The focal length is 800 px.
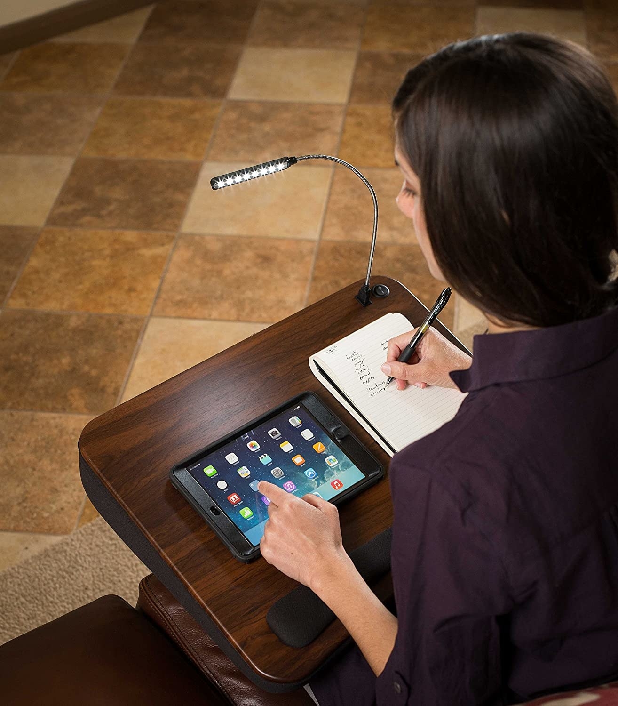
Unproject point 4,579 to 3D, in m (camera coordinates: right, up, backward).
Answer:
(-0.73, -0.54, -1.91)

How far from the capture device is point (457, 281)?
88 centimetres

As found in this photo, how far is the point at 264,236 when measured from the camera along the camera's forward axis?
276 cm

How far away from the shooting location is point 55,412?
226 cm

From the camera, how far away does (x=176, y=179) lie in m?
2.96

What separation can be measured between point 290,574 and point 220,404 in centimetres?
32

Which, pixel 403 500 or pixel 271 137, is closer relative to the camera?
pixel 403 500

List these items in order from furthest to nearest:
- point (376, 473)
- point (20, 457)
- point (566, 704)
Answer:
point (20, 457)
point (376, 473)
point (566, 704)

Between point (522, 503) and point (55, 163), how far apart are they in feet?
8.66

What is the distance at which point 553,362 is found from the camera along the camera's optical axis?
0.87 meters

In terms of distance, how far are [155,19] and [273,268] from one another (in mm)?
1767

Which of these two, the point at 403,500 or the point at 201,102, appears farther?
the point at 201,102

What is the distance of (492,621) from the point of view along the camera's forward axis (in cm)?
84

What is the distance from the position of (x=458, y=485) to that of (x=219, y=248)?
2.01 meters

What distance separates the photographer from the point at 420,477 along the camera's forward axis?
2.76ft

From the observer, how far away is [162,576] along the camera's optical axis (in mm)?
1137

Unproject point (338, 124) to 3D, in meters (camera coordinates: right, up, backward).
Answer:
(0.12, 0.90, -3.15)

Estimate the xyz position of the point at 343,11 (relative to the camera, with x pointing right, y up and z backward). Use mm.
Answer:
(160, 1604, -3760)

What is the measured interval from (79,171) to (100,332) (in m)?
0.83

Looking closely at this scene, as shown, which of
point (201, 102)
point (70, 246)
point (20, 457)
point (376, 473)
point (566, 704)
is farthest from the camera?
point (201, 102)

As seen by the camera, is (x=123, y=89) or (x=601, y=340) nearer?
(x=601, y=340)

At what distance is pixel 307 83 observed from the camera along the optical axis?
11.0 ft

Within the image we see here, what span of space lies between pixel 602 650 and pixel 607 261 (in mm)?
438
